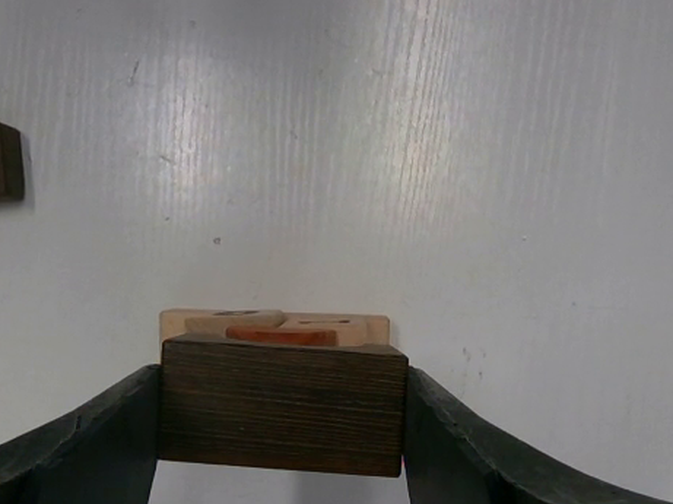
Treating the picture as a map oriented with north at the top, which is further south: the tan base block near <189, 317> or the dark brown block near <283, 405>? The dark brown block
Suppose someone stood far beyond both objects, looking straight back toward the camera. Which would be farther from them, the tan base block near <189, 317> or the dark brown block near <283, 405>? The dark brown block
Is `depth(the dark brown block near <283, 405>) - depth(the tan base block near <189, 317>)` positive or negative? Negative
